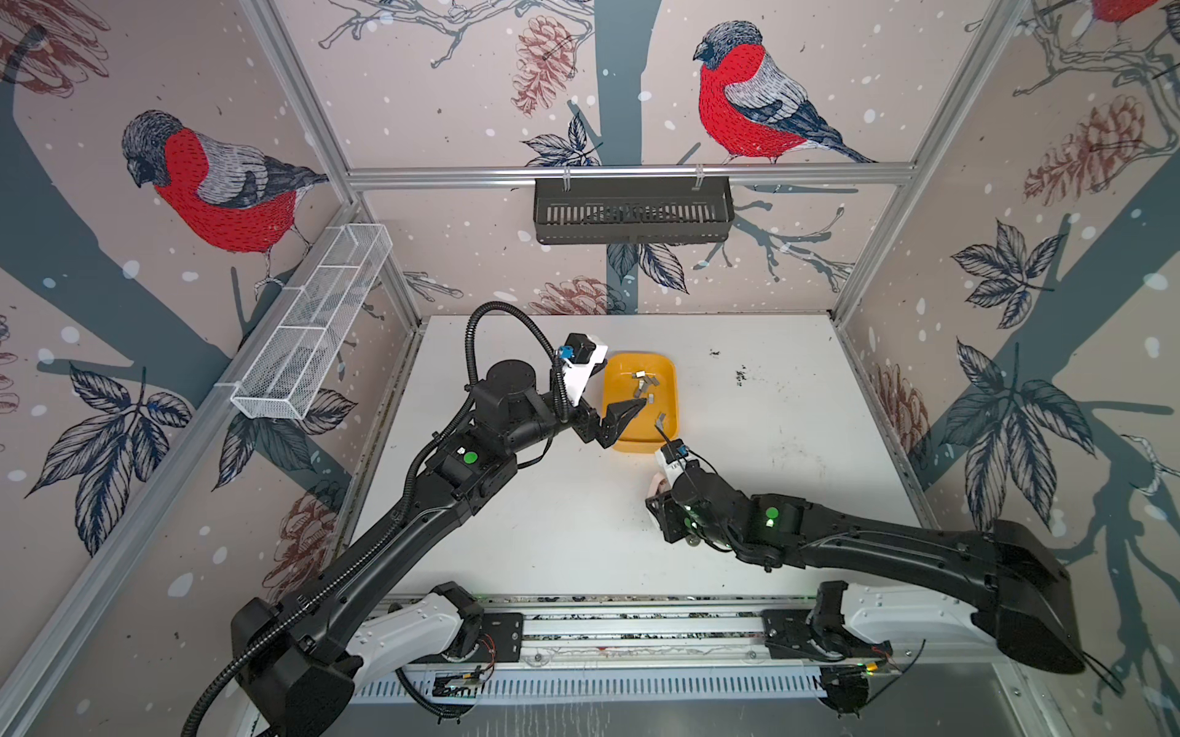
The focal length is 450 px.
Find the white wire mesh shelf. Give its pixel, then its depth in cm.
(350, 254), 92.9 cm
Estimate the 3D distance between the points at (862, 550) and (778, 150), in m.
0.784
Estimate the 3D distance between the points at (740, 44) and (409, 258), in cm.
86.2
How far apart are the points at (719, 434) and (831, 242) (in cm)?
54.5
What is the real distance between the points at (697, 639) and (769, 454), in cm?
39.5
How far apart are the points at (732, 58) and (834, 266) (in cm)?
59.0
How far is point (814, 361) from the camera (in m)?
1.142
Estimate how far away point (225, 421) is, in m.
0.625
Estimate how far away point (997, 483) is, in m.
0.759
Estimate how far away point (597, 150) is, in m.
0.940
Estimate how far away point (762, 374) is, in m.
1.111
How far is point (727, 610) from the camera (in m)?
0.785
